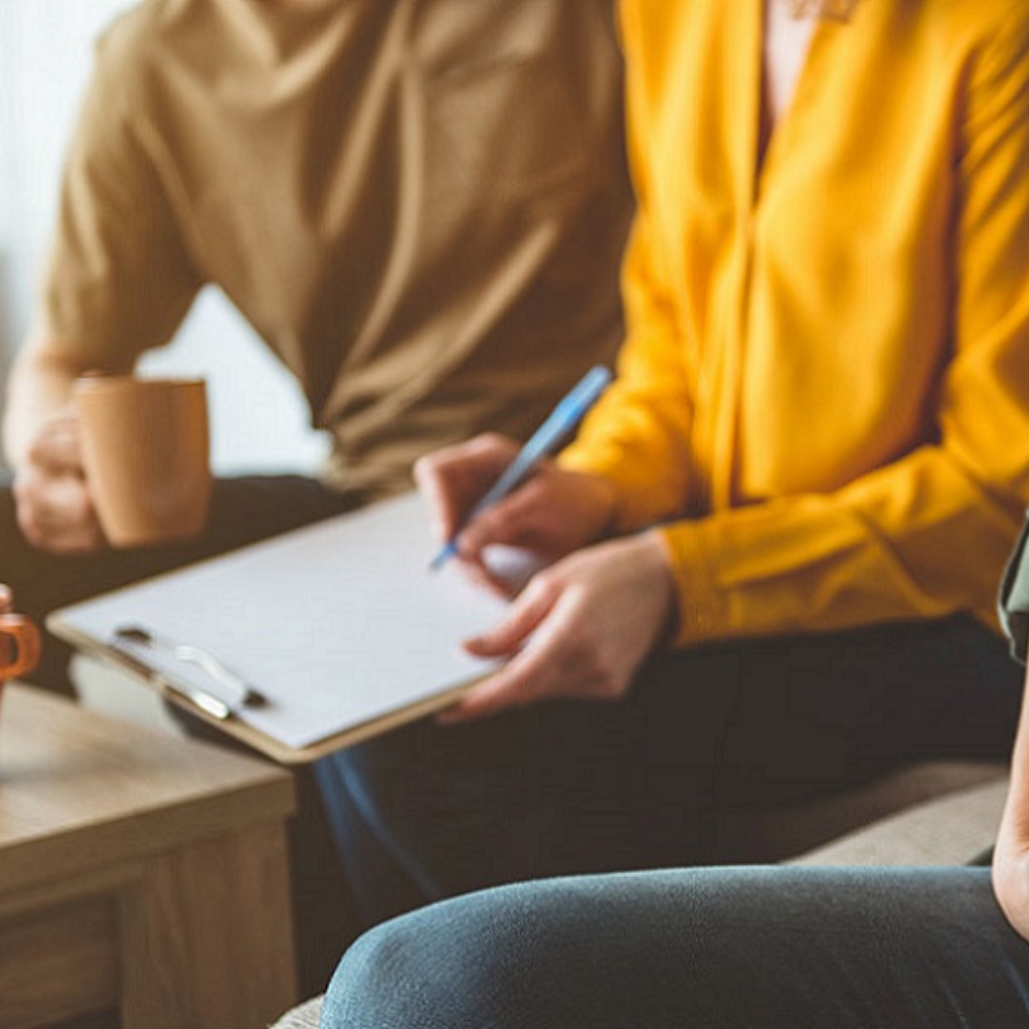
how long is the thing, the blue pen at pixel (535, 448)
Estimated 0.16m.
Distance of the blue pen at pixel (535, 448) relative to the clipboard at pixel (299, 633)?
I'd say 0.22m.
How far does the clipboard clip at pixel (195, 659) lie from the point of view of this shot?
About 1.50m from the camera.
